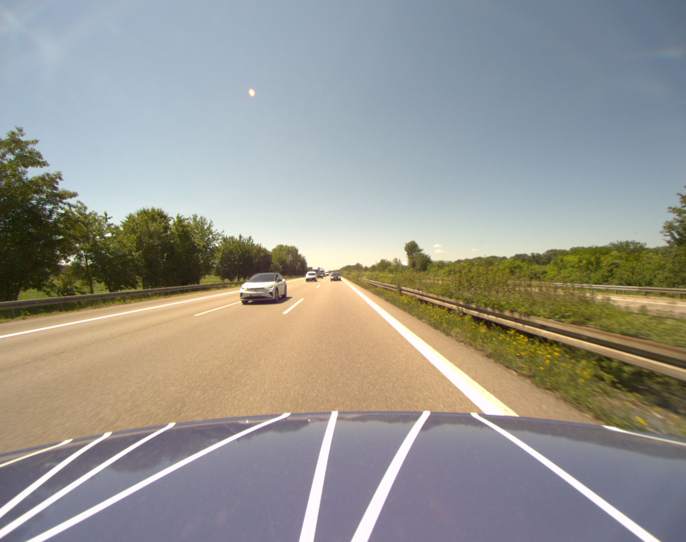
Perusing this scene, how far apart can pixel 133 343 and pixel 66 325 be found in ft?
18.5

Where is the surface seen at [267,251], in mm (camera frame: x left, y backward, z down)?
(18358, -65397, -4545)

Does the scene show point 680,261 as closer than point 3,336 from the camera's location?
No

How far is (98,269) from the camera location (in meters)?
21.7

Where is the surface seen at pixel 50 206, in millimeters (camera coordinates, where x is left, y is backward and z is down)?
(18769, -16920, -4133)

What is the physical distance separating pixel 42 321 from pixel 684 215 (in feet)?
130

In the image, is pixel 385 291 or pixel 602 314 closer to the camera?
pixel 602 314

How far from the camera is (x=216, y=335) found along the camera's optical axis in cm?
735

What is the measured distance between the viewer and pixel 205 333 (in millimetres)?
7648

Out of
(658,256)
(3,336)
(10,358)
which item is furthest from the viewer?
(658,256)

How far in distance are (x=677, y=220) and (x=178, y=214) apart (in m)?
45.0

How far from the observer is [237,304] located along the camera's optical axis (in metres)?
14.6

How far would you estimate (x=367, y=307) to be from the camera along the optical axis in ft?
38.8

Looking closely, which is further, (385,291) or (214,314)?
(385,291)

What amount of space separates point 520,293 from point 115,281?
2655 cm

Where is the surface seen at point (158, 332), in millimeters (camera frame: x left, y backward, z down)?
(5550, -7978, 1858)

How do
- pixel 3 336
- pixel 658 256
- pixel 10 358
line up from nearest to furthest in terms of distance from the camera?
pixel 10 358
pixel 3 336
pixel 658 256

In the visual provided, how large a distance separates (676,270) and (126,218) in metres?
48.6

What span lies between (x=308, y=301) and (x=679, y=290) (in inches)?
940

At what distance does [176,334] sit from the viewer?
770cm

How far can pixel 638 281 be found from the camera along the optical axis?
76.3 ft

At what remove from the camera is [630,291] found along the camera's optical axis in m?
23.5

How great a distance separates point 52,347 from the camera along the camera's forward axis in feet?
21.4
